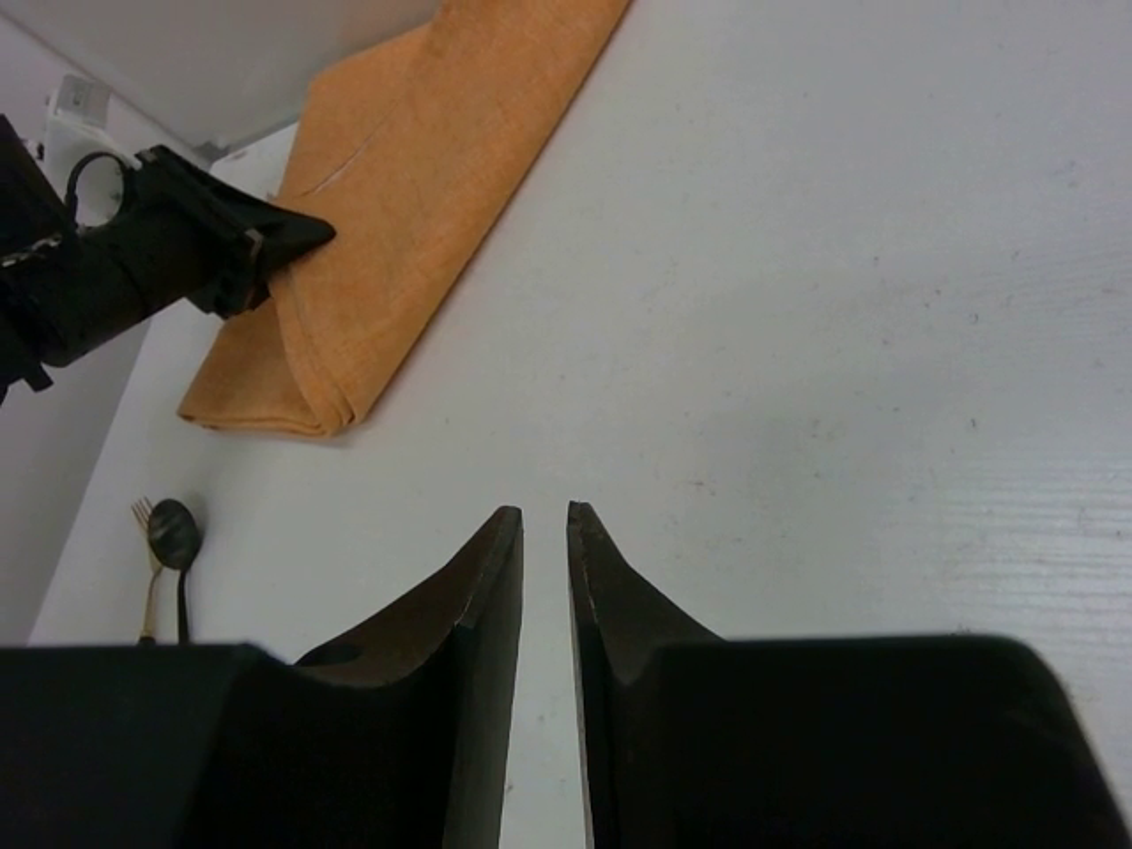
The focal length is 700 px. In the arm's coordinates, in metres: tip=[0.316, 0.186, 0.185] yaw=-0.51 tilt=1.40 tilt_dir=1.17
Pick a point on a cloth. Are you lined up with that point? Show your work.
Cloth: pixel (421, 131)
Where the gripper would land if lowered straight down: (781, 644)
Gap right in the image ≈ -0.193 m
Gap up in the image ≈ 0.376 m
Image right, in the arm's axes = (cos(yaw), sin(yaw)) = (cos(-0.51), sin(-0.51)) = (0.873, -0.488)
Image up, in the arm's axes = (-sin(yaw), cos(yaw)) = (0.488, 0.873)
Move = gap right × image right + gap up × image up = -0.193 × (0.873, -0.488) + 0.376 × (0.488, 0.873) = (0.015, 0.422) m
Goal = tip + move = (0.316, 0.186) + (0.015, 0.422) = (0.331, 0.608) m
Length of the move = √(0.015² + 0.422²) = 0.422 m
Lined up (within 0.02 m)? 0.422 ≥ 0.02, so no
